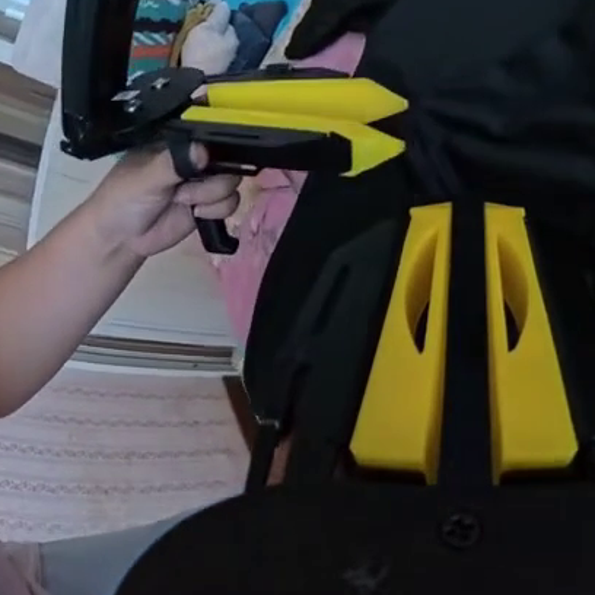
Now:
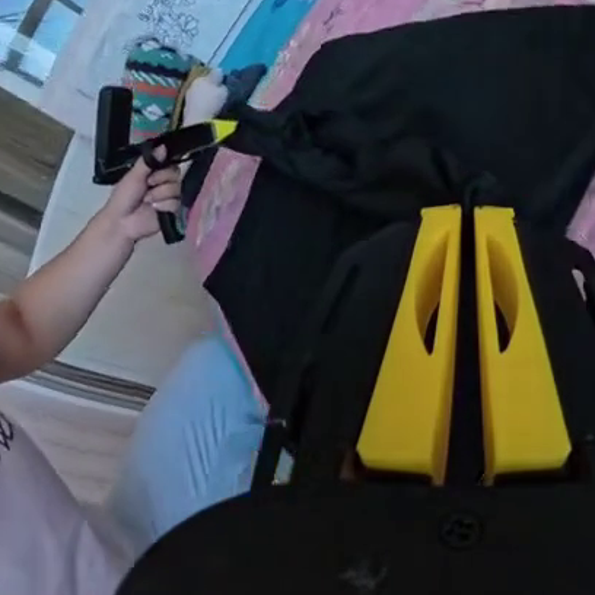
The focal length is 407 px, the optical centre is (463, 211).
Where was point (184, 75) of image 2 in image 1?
[177, 25]
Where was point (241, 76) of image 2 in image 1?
[253, 14]
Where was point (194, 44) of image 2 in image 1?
out of view
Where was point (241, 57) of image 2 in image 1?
out of view
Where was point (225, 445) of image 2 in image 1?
hidden
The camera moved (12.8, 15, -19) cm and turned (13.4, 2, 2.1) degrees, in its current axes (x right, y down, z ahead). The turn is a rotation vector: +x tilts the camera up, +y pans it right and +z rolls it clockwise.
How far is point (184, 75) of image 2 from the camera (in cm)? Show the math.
In image 1: (177, 25)
Lens distortion: too large to triangulate
Depth by eye ≈ 77.8 cm
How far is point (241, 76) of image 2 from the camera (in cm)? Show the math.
In image 1: (253, 14)
Lens distortion: too large to triangulate
Depth by eye ≈ 96.0 cm
